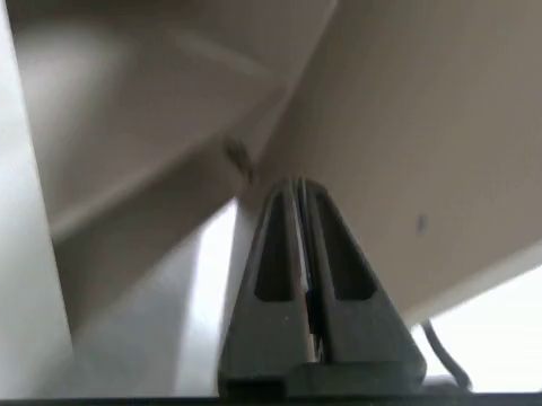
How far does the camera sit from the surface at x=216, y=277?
77.2 centimeters

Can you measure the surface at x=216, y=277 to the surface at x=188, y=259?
7.0 centimeters

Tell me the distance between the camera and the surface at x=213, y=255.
79.6 centimeters

